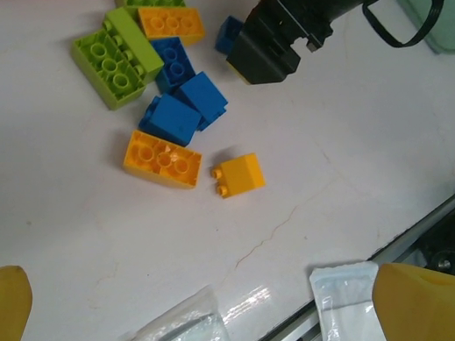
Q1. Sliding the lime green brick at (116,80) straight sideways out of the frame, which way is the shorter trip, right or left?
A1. left

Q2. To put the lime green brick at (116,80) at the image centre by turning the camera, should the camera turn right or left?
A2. left

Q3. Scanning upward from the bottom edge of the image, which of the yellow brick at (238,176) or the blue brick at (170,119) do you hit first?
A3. the yellow brick

